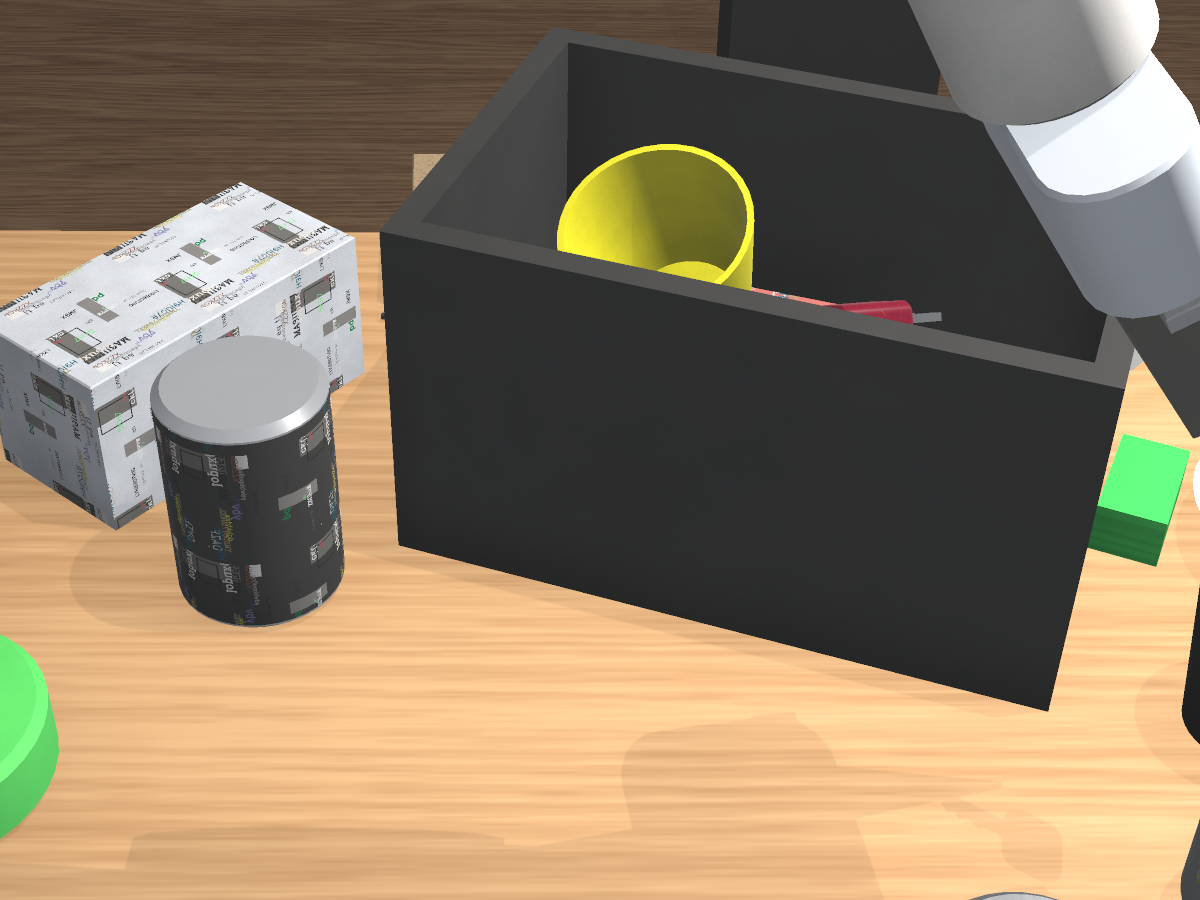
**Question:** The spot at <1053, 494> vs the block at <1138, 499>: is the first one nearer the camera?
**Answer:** yes

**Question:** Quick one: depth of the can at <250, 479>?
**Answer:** The can at <250, 479> sits about 778 mm away.

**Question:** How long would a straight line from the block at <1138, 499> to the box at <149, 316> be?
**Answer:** approx 463 mm

